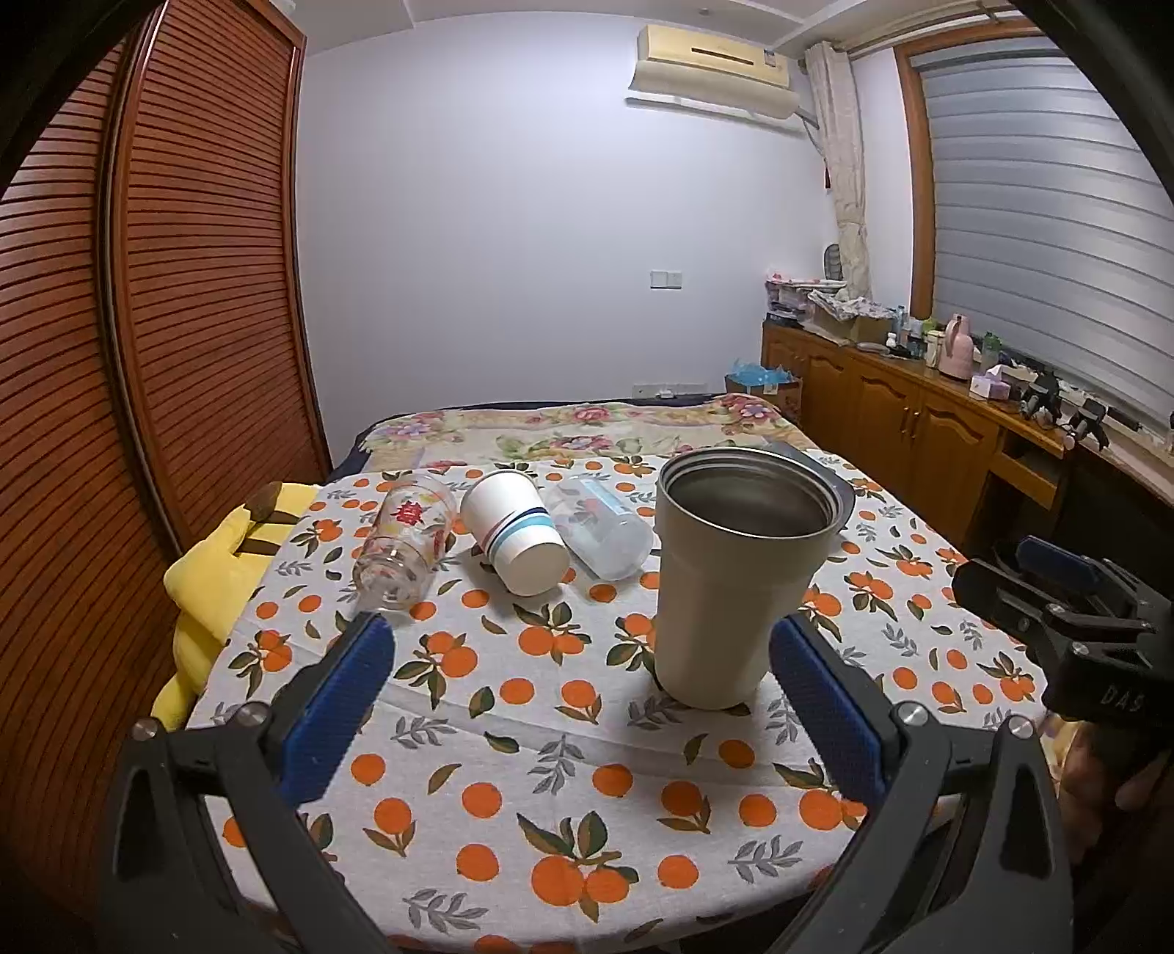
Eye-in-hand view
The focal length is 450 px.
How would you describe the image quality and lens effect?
Fairly clear, with wide-angle distortion and dark corners
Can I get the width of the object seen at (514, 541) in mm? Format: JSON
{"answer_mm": 58}
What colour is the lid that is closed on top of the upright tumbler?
There's no lid on it; the tumbler is open.
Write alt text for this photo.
A gripper with blue pads reaches toward a beige tumbler on a fruit-print cloth, with a few other cups and bottles lying nearby.
